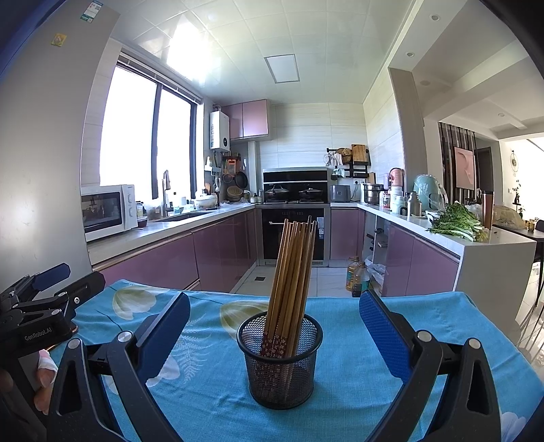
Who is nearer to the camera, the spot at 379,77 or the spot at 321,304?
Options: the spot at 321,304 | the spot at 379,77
the spot at 321,304
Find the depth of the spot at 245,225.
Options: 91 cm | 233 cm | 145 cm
233 cm
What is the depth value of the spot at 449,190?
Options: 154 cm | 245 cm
245 cm
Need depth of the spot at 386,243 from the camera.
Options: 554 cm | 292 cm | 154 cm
154 cm
